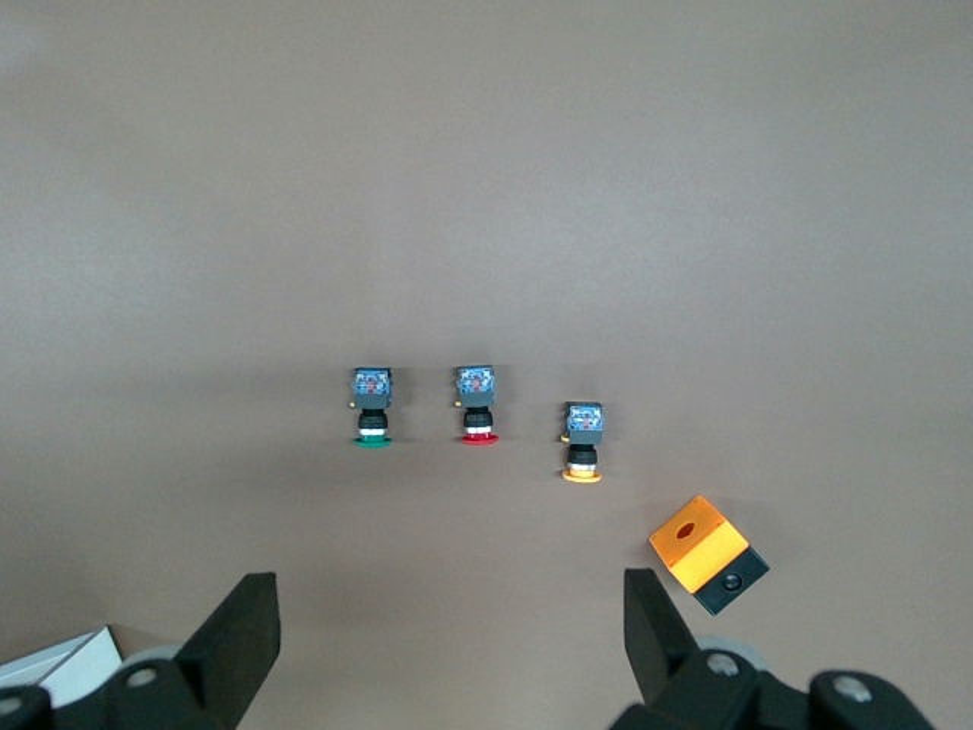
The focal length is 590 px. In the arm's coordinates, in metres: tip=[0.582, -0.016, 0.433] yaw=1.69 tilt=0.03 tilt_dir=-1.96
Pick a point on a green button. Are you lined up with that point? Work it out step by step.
Green button: pixel (371, 408)
Where the gripper would land: (487, 386)
Error right in the picture: about -0.113 m
Error up in the picture: about -0.020 m
Picture right, in the arm's axes = (cos(yaw), sin(yaw)) = (cos(1.69), sin(1.69)) = (-0.119, 0.993)
Picture up, in the arm's axes = (-sin(yaw), cos(yaw)) = (-0.993, -0.119)
Move = error right * picture right + error up * picture up = -0.113 * (-0.119, 0.993) + (-0.020) * (-0.993, -0.119) = (0.033, -0.110) m
Target = tip + move = (0.582, -0.016) + (0.033, -0.110) = (0.615, -0.126) m
Distance to move = sqrt(0.033^2 + (-0.110)^2) = 0.115 m
Lined up (within 0.02 m)? 0.115 >= 0.02, so no
